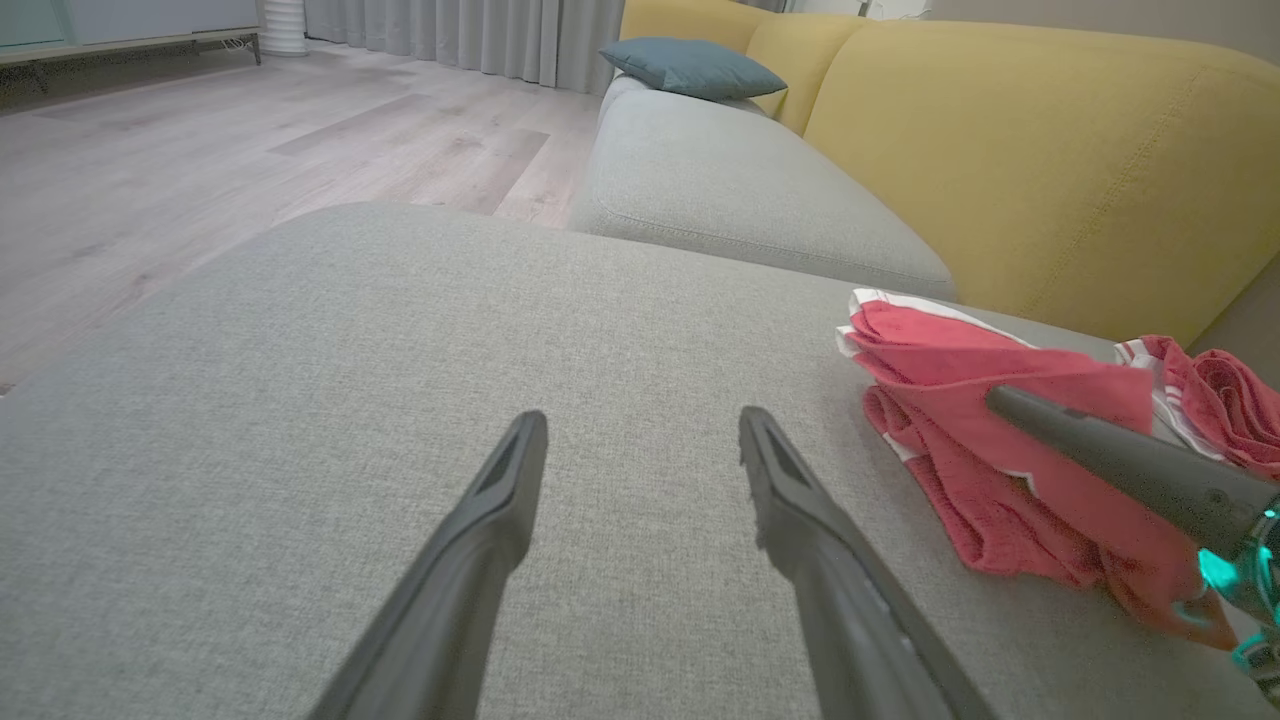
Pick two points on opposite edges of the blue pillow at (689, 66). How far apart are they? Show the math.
Physical span: about 63.7 cm
Edge pixels: (604, 48), (785, 87)
Span in pixels = sqrt((785 - 604)^2 + (87 - 48)^2) = 185 px
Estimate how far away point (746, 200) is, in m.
0.681
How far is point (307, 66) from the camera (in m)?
2.443
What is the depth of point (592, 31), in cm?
313.3
